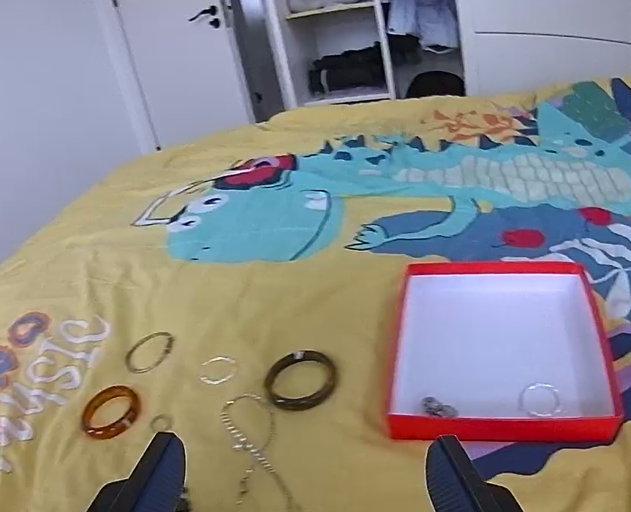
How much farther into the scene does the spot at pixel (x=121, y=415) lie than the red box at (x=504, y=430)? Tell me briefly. Just about 11.8cm.
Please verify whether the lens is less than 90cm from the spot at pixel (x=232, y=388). Yes.
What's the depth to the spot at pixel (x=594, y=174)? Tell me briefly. Around 71.3cm.
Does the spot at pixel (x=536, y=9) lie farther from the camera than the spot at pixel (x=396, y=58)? No.
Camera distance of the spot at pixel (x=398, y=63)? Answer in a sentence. It's 167.7cm away.
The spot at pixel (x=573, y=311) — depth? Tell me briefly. 43.1cm from the camera.
